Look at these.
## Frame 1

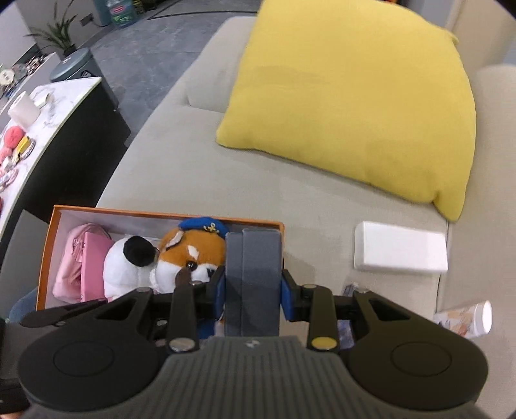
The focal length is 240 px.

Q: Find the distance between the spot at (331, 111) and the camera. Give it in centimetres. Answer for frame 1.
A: Approximately 33.3 cm
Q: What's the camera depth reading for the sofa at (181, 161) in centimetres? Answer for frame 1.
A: Approximately 38.7 cm
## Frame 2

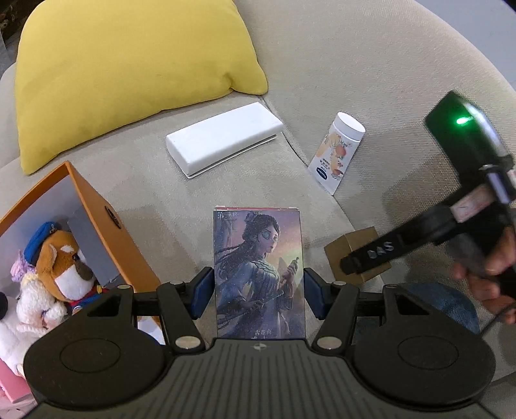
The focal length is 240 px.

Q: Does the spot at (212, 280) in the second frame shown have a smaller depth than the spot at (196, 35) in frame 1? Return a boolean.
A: True
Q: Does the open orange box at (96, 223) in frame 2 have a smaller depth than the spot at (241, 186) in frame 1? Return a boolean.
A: True
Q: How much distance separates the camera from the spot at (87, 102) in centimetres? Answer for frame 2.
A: Approximately 22.9 cm
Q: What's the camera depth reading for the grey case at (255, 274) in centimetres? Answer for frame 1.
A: Approximately 12.2 cm
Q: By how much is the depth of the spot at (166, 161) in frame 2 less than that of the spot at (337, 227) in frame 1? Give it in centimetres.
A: 4.5 cm
